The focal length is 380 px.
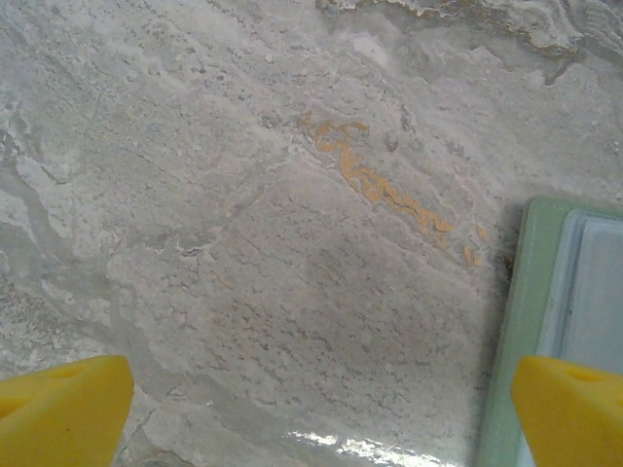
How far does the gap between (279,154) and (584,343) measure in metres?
0.131

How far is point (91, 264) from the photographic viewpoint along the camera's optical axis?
15.1 cm

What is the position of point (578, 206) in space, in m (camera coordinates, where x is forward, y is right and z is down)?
(0.139, 0.096, -0.010)

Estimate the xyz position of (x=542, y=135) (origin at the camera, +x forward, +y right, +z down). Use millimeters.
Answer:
(141, 85, -37)

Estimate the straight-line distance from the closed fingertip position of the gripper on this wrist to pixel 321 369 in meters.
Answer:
0.050

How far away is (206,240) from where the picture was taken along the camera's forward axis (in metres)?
0.148

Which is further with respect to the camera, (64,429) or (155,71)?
(155,71)

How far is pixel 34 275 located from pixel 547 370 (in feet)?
0.584

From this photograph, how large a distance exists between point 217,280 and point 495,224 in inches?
4.19

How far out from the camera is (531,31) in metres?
0.145

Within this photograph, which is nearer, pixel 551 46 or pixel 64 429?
pixel 64 429

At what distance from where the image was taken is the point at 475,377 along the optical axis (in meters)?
0.137

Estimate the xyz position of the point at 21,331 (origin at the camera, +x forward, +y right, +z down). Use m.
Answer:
(0.151, -0.117, 0.039)

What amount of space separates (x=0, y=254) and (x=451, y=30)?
20.1 cm

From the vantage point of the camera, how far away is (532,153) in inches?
5.56

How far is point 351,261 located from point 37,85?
15.0 centimetres

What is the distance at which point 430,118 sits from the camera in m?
0.145

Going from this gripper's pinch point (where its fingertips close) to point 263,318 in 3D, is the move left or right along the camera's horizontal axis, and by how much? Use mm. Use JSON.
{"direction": "left", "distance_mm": 21}

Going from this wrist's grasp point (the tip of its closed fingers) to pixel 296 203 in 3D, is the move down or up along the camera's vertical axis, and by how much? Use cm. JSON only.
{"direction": "up", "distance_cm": 4.7}

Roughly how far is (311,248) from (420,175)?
1.95 inches

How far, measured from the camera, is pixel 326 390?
0.140 metres

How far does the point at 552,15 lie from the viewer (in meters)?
0.145

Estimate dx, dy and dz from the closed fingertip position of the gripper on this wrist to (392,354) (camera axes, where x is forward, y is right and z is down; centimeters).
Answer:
(4.7, 2.7, 0.9)

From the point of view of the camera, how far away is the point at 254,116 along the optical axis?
0.150 m
